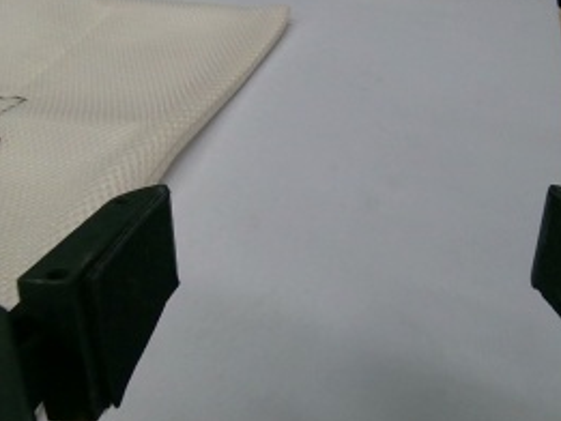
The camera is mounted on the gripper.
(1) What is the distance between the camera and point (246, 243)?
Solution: approx. 215 mm
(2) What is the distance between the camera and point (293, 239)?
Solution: approx. 215 mm
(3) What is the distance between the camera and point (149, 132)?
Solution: approx. 272 mm
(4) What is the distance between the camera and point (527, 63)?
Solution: approx. 300 mm
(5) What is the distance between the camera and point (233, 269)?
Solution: approx. 206 mm
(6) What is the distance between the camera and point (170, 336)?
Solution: approx. 187 mm
